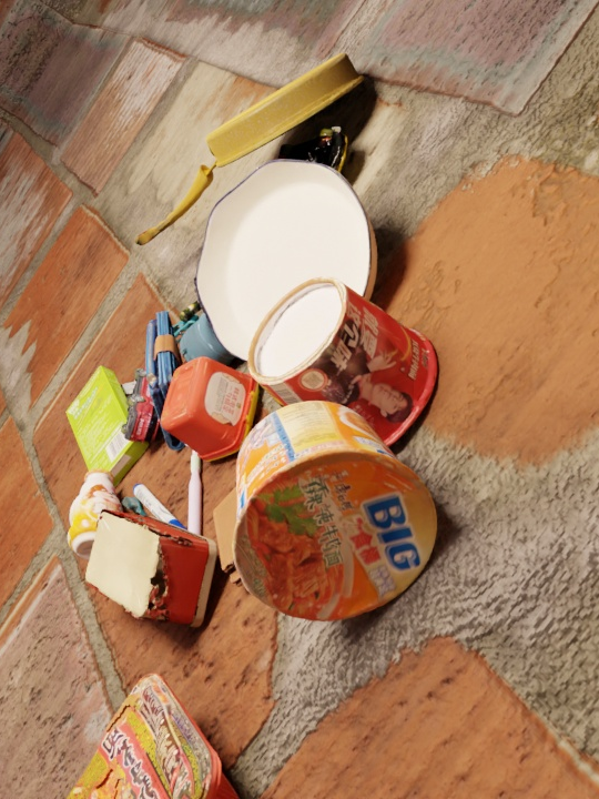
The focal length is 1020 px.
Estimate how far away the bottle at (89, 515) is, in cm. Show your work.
Edge pixels: (112, 480), (68, 544)
Physical size ≈ 9.0 cm
Apparent size = √((112 − 68)² + (544 − 480)²) = 78 px
Depth = focal length × physical size / apparent size = 1020 × 9.0 / 78 = 117.7 cm
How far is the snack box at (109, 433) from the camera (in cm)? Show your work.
Edge pixels: (85, 384), (126, 475)
Physical size ≈ 12.5 cm
Apparent size = √((126 − 85)² + (475 − 384)²) = 100 px
Depth = focal length × physical size / apparent size = 1020 × 12.5 / 100 = 127.5 cm
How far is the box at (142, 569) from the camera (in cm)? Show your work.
Edge pixels: (90, 555), (212, 583)
Physical size ≈ 12.3 cm
Apparent size = √((212 − 90)² + (583 − 555)²) = 125 px
Depth = focal length × physical size / apparent size = 1020 × 12.3 / 125 = 100.4 cm
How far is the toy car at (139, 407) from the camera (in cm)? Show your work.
Edge pixels: (139, 372), (141, 442)
Physical size ≈ 8.3 cm
Apparent size = √((141 − 139)² + (442 − 372)²) = 70 px
Depth = focal length × physical size / apparent size = 1020 × 8.3 / 70 = 120.9 cm
